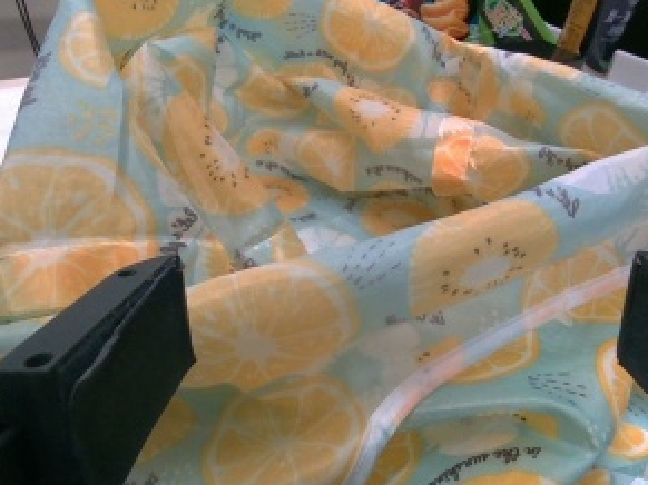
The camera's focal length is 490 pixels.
the spot at pixel (290, 423) distance to camera: 13 centimetres
estimated depth of the spot at pixel (45, 181): 12 centimetres
Euclidean the spot at pixel (25, 119)–the spot at pixel (475, 343): 13 centimetres
depth of the spot at pixel (25, 119): 12 centimetres
depth of the spot at pixel (555, 401): 14 centimetres
depth at the spot at pixel (366, 466): 13 centimetres
